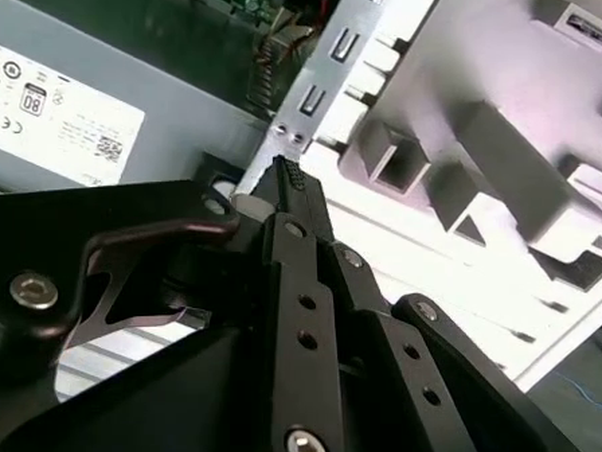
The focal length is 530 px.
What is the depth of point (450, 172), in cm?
38.1
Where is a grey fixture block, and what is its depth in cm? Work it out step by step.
Position in the image: (561, 222)
Endpoints: (504, 203), (546, 160)
Span in pixels = √((546 - 504)² + (203 - 160)²) = 60 px
True span ≈ 3.0 cm
Distance from the camera = focal length × true span / span in pixels = 530 × 3.0 / 60 = 26.5 cm
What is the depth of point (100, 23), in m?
0.212
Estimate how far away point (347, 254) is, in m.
0.129
